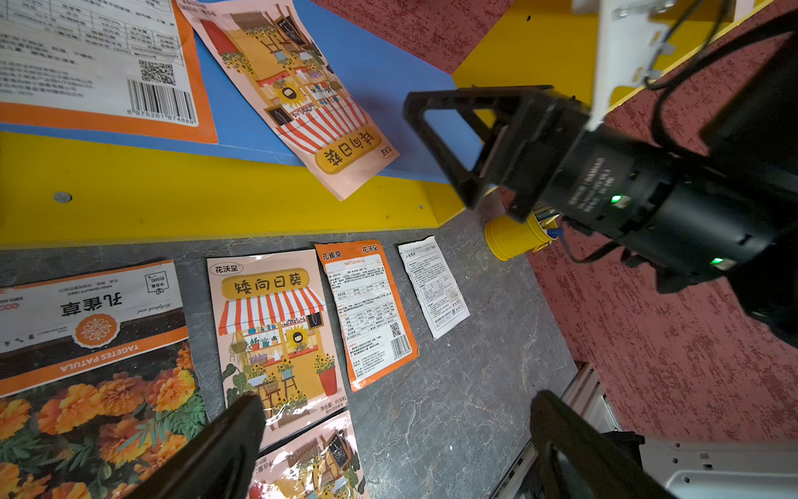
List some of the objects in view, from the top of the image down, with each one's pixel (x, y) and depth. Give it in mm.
1. orange flower seed packet: [131, 67], 165 mm
2. blue and yellow shelf: [241, 222], 309 mm
3. orange flower seed packet: [379, 339], 363 mm

